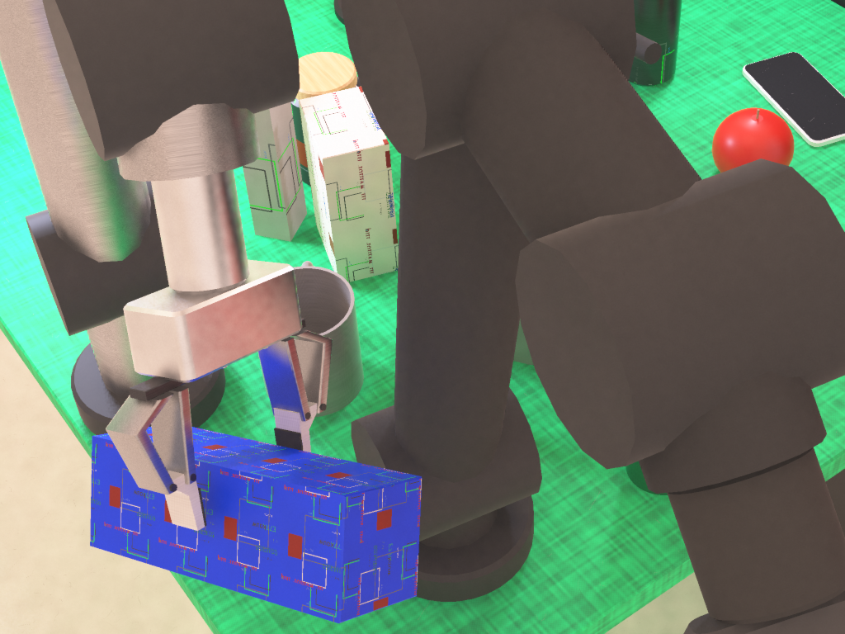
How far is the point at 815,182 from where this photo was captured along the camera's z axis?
143.4cm

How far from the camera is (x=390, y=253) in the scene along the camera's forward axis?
1355 mm

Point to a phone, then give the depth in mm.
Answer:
(800, 96), 1521 mm

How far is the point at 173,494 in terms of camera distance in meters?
0.807

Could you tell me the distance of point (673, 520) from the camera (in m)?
1.148

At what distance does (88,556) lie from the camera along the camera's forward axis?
7.578 feet

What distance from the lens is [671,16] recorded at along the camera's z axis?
1495 mm

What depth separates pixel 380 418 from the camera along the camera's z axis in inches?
41.31

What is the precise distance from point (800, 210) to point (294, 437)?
39.3 cm

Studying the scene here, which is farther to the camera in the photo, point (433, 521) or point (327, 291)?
point (327, 291)

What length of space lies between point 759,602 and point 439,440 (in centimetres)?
41.5

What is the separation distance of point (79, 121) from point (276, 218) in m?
0.415

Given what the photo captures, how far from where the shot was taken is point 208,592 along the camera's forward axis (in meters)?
1.122

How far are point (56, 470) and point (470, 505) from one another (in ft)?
5.115

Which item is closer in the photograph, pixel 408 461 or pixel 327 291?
pixel 408 461

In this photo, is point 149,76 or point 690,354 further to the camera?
point 149,76

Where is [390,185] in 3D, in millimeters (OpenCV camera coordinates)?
(-30, -122, 1295)

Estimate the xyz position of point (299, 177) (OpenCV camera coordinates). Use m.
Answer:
(-0.124, -0.140, 1.398)
